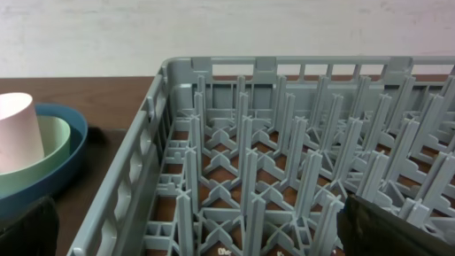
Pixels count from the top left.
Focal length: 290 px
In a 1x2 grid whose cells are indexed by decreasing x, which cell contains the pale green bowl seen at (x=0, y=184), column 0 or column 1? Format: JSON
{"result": "column 1"}
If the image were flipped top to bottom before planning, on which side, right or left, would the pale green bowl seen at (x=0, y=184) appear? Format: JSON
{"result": "left"}
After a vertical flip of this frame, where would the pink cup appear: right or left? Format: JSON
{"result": "left"}
